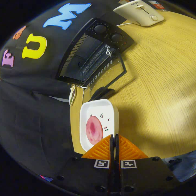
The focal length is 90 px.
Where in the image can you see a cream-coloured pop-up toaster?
(141, 12)

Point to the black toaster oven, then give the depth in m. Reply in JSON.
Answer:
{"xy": [93, 54], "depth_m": 0.443}

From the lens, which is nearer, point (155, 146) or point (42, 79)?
point (155, 146)

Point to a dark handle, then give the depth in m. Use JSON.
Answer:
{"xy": [102, 93], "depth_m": 0.280}

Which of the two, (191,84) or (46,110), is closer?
(191,84)

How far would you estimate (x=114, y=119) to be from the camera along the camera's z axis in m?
0.142

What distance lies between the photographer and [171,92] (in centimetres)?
13.4

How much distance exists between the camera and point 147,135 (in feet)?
0.551

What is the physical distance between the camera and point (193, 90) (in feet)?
0.297

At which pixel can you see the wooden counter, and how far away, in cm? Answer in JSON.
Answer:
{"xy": [171, 82], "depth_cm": 13.3}

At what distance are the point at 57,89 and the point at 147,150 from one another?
3.617 ft

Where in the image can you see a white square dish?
(109, 109)

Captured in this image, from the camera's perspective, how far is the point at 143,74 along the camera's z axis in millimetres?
200

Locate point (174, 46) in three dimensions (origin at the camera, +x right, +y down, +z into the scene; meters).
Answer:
(0.173, -0.153, 0.120)

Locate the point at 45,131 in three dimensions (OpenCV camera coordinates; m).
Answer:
(-0.544, 0.356, 0.722)

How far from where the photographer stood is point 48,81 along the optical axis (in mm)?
907

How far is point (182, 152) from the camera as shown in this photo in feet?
0.261

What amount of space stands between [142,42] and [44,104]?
1.052 meters

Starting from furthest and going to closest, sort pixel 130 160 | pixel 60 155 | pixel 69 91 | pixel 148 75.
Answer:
pixel 69 91, pixel 60 155, pixel 148 75, pixel 130 160

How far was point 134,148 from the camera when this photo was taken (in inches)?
3.40

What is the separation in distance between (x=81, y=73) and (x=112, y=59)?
226 mm

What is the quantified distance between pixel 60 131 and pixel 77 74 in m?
0.687

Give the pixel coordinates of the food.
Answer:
(94, 130)
